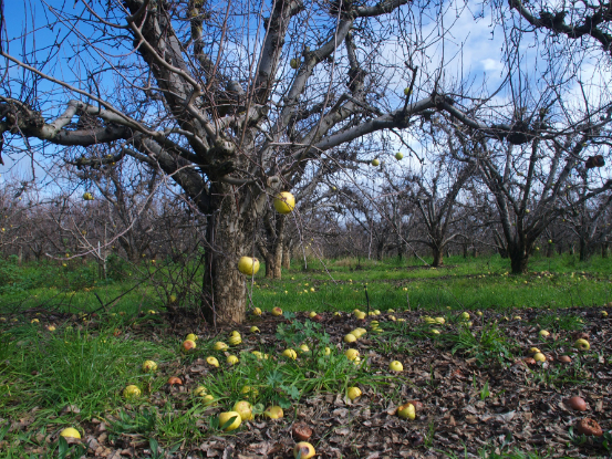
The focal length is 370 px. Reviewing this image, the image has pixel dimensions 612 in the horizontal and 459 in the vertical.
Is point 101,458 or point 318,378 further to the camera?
point 318,378

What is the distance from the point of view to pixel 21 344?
251 cm

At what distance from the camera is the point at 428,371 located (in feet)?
8.24

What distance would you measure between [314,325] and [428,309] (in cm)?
242

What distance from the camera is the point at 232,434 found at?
5.83 ft

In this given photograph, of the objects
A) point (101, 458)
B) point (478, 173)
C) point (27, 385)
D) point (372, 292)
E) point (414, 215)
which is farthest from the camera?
point (414, 215)

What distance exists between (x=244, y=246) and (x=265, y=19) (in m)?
2.24

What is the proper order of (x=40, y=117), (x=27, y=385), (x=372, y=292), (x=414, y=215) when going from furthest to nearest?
1. (x=414, y=215)
2. (x=372, y=292)
3. (x=40, y=117)
4. (x=27, y=385)

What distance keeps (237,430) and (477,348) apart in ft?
6.05

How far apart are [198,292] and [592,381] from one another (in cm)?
314

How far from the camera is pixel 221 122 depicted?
9.36ft

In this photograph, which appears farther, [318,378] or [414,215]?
[414,215]

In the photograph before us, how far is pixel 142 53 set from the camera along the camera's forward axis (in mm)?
3316

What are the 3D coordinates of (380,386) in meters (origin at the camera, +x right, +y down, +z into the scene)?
(0.46, 0.98, 2.28)

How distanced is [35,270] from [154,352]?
1192cm

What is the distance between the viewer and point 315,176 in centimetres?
440

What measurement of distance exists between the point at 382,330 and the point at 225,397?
1.60 m

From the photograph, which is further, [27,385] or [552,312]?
[552,312]

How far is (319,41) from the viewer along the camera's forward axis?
3772mm

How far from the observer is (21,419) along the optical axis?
1.83m

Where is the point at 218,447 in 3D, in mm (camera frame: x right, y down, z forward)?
(-406, 1012, 1693)

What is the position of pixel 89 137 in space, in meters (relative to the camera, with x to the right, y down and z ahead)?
(-1.76, -0.74, 2.95)

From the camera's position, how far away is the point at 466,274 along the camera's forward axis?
10.6m
